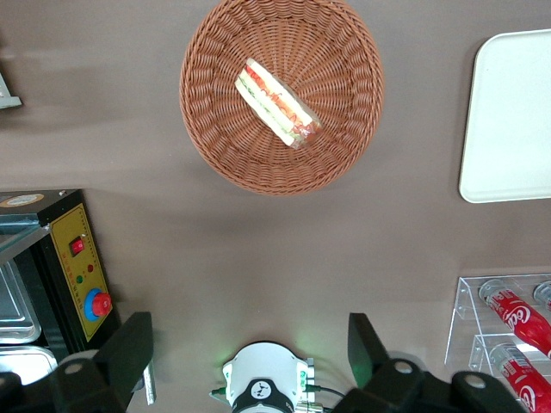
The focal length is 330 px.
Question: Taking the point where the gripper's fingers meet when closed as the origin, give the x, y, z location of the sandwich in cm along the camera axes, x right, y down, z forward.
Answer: 1.2, -19.4, 27.7

